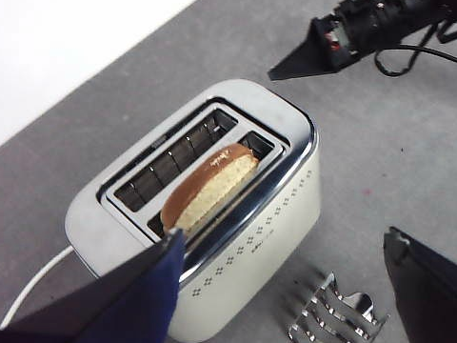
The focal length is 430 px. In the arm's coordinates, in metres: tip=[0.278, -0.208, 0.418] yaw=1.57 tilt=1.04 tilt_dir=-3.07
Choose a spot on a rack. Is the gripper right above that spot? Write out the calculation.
Rack: pixel (335, 332)
Spot straight below the gripper: below the image
Offset right in the image ≈ 0.008 m
Offset up in the image ≈ 0.091 m
Image right, in the arm's axes = (cos(yaw), sin(yaw)) = (cos(1.57), sin(1.57)) = (0.001, 1.000)
Image up, in the arm's axes = (-sin(yaw), cos(yaw)) = (-1.000, 0.001)
Move = offset right × image right + offset up × image up = 0.008 × (0.001, 1.000) + 0.091 × (-1.000, 0.001) = (-0.091, 0.008) m
Target = tip + move = (0.278, -0.208) + (-0.091, 0.008) = (0.187, -0.200) m
Length of the move = √((-0.091)² + 0.008²) = 0.091 m
Lined up (within 0.02 m)? 0.091 ≥ 0.02, so no
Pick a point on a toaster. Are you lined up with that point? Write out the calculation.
Toaster: pixel (250, 242)
Spot straight below the gripper: below the image
Offset right in the image ≈ -0.065 m
Offset up in the image ≈ 0.135 m
Image right, in the arm's axes = (cos(yaw), sin(yaw)) = (cos(1.57), sin(1.57)) = (0.001, 1.000)
Image up, in the arm's axes = (-sin(yaw), cos(yaw)) = (-1.000, 0.001)
Move = offset right × image right + offset up × image up = -0.065 × (0.001, 1.000) + 0.135 × (-1.000, 0.001) = (-0.135, -0.065) m
Target = tip + move = (0.278, -0.208) + (-0.135, -0.065) = (0.143, -0.273) m
Length of the move = √((-0.135)² + (-0.065)²) = 0.150 m
Lined up (within 0.02 m)? 0.150 ≥ 0.02, so no
